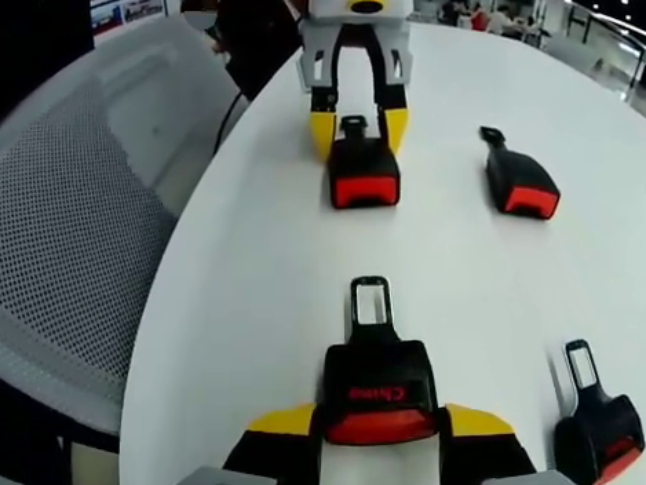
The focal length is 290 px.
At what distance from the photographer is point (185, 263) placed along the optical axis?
0.712 ft

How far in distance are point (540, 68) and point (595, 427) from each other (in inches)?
41.09

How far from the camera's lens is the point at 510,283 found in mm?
171

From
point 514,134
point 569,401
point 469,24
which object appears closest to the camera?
point 569,401

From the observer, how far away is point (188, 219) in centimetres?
25.2

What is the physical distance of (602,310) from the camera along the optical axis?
14.1 cm

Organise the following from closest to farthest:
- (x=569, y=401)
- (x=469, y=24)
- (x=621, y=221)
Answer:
(x=569, y=401), (x=621, y=221), (x=469, y=24)

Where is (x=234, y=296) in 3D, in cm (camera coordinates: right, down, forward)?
(-6.1, 3.6, 19.2)

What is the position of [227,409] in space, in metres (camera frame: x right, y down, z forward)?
(-0.058, 0.093, 0.142)

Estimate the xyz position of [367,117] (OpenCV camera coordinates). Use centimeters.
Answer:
(5.0, -15.8, 34.3)

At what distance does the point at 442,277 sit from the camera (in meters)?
0.182

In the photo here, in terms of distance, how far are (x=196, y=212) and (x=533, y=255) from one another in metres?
0.292

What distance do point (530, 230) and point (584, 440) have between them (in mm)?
174

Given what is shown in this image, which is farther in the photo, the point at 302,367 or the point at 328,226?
the point at 328,226

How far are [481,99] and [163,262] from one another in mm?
485

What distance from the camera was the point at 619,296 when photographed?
14.4 centimetres

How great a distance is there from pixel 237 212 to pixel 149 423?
18.0cm

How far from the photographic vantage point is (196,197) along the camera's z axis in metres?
0.272

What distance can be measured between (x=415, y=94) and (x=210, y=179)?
318mm

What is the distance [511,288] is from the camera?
0.552ft

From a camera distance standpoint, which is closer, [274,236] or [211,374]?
[211,374]

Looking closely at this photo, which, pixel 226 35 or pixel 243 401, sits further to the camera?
pixel 226 35

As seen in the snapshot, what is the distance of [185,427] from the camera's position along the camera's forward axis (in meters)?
0.135
